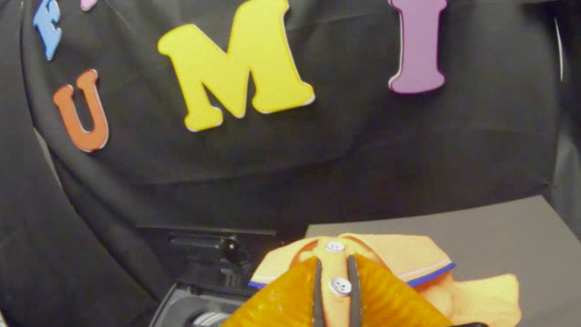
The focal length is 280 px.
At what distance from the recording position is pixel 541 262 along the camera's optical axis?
7.76 inches

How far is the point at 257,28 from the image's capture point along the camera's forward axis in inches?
22.51

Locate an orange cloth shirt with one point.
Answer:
[472,300]

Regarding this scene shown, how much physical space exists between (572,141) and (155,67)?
1.096 m

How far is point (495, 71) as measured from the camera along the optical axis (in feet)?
1.567

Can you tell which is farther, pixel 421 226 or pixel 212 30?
pixel 212 30

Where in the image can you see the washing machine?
[182, 322]

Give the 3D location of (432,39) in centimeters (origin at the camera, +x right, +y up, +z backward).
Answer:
(30.3, 31.3, -50.7)

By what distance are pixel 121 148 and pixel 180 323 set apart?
24.53 inches

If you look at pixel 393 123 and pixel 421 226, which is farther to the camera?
pixel 393 123

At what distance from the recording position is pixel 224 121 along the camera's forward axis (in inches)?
28.08

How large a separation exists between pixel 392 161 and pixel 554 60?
1.718 ft

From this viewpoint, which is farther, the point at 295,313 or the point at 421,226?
the point at 421,226

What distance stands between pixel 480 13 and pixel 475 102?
24.6 cm

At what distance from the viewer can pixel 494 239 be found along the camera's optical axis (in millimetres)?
265

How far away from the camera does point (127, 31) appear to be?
2.021 feet

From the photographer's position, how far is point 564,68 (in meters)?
0.367

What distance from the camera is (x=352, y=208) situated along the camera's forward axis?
2.618ft

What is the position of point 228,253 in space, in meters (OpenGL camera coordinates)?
(-0.120, -0.191, -0.491)
